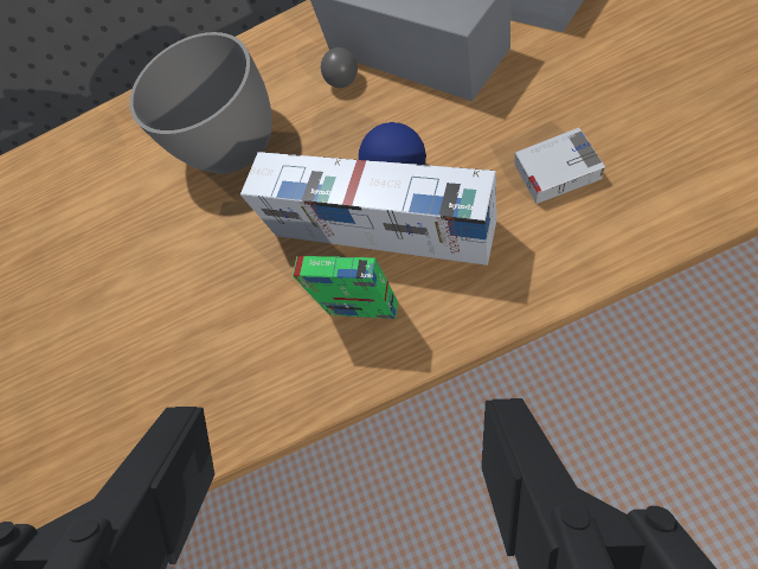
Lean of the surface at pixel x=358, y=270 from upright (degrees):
89
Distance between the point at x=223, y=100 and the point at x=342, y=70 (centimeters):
16.0
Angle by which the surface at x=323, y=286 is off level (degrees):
90
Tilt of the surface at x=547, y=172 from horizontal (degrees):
0
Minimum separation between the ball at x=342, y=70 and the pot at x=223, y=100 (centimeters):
6.7
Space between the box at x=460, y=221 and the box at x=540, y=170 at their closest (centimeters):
4.0
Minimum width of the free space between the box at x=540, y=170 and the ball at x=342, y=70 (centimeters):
21.5
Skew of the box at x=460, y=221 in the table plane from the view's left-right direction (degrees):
15
